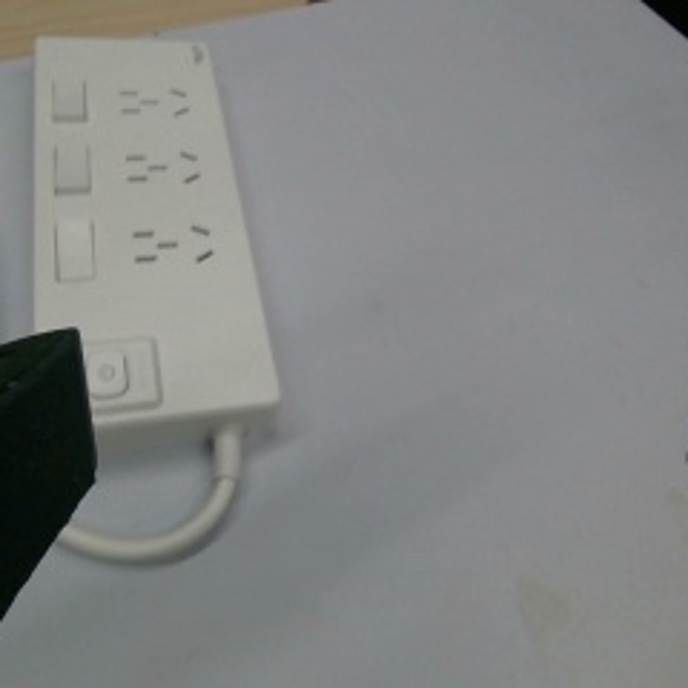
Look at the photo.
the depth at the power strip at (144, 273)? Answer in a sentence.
The range from the camera to the power strip at (144, 273) is 24.3 centimeters.
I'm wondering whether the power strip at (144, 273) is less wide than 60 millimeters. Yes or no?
No.
